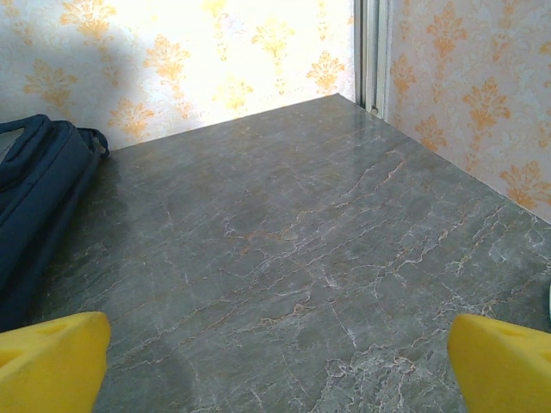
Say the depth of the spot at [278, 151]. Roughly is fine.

~39 centimetres

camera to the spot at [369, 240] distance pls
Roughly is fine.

~26 centimetres

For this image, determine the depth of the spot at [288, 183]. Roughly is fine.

~33 centimetres

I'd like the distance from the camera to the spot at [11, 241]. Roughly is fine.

~22 centimetres

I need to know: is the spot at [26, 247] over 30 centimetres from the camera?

No

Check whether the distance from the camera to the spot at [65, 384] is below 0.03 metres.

No

